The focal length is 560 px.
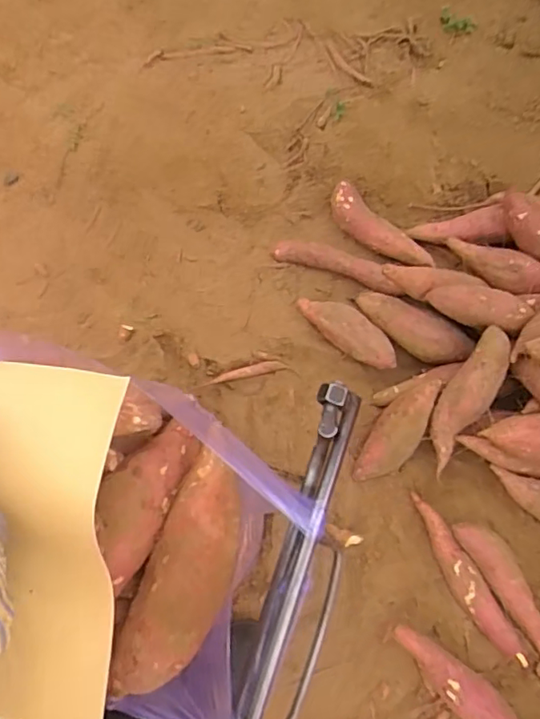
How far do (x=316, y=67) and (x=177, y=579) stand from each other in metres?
1.27

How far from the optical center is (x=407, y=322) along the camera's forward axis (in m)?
1.00

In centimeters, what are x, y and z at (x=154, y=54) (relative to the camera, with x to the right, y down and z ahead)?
(-30.2, -79.5, 146.5)

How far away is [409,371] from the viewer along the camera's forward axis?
3.391 feet

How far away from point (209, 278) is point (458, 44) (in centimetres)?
76.5

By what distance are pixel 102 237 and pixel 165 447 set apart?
0.88m

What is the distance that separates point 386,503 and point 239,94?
966 millimetres

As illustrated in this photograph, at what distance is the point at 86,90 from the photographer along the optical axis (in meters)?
1.41

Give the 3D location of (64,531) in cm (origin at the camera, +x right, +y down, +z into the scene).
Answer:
(-12.5, 10.5, 34.2)

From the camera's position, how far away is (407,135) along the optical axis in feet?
3.85

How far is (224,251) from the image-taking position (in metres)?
1.16

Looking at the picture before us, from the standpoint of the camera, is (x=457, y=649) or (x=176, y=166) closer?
(x=457, y=649)

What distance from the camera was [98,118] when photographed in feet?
4.34

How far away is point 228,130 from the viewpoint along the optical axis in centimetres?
124.9

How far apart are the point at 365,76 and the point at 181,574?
1255mm

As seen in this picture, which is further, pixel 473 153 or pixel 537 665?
pixel 473 153

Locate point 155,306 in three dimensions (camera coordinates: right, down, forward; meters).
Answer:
(-0.229, -0.106, 1.118)

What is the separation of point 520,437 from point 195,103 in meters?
1.04

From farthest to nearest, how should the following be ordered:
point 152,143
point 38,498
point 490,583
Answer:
point 152,143, point 490,583, point 38,498

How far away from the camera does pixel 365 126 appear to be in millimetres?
1182

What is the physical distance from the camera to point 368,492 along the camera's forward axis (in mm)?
946

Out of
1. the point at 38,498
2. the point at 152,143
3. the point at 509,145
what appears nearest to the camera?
the point at 38,498

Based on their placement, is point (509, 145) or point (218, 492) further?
point (509, 145)
